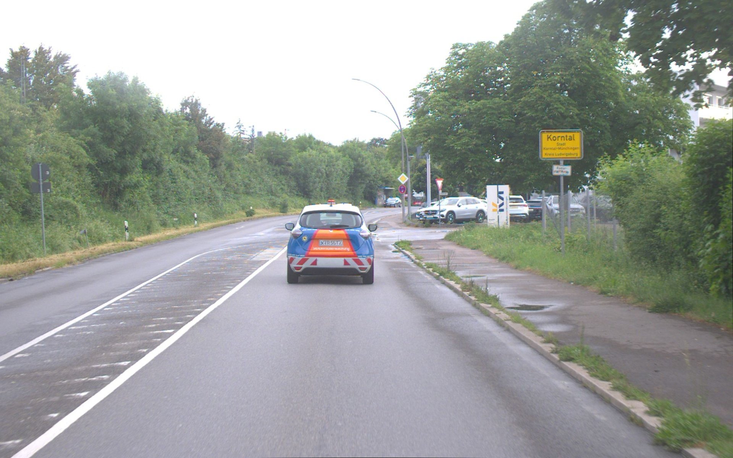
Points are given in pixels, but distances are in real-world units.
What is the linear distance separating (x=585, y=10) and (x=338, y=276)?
10.0 metres

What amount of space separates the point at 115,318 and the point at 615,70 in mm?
38934

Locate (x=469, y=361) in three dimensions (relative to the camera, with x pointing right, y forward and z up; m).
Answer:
(1.04, 12.92, -1.34)

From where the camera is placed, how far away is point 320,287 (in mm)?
24360

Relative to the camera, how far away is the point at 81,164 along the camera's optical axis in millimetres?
64986

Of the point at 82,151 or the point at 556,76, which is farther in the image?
the point at 82,151

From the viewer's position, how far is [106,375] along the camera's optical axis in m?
11.8

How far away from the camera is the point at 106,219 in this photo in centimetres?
6110

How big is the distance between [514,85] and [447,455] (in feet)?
162

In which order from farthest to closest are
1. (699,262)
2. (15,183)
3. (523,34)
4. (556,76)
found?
(556,76) > (523,34) > (15,183) > (699,262)

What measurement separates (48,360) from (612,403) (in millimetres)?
5981

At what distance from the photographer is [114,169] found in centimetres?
6950

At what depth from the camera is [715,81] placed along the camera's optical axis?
536 inches

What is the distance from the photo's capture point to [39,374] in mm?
12160

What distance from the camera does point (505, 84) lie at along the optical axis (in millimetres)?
56414

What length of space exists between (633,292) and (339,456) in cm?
1277

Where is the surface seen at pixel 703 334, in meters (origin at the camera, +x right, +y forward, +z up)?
(3.77, 14.52, -1.21)

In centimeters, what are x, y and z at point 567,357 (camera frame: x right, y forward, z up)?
(197, 1263, -128)

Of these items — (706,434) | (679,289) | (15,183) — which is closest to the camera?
(706,434)

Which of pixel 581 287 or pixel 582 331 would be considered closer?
pixel 582 331

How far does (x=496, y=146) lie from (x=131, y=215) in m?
21.6

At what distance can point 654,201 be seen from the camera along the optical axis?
78.9 feet
